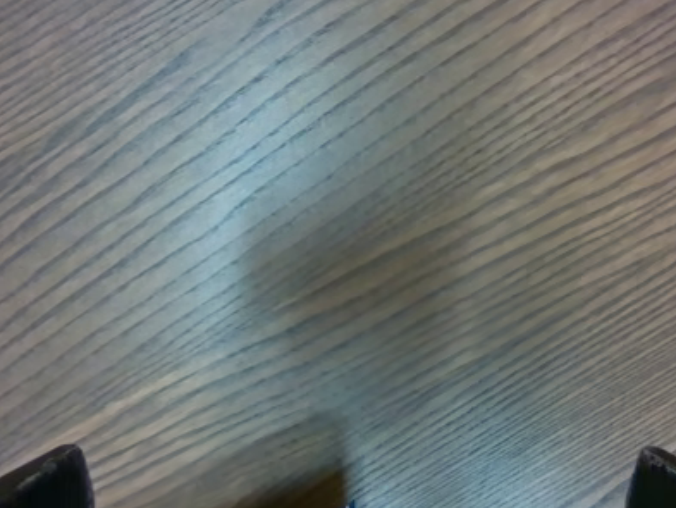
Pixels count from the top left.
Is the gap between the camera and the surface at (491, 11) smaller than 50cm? yep
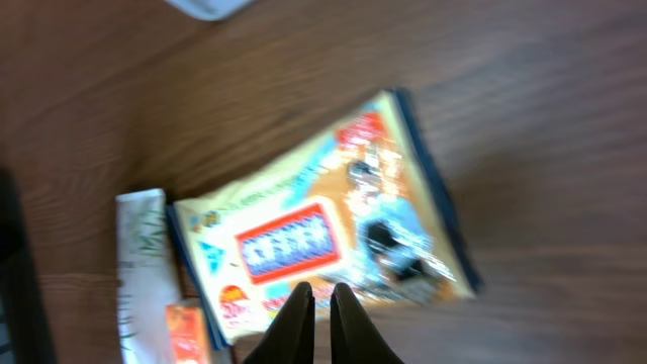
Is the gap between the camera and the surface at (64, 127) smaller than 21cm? nope
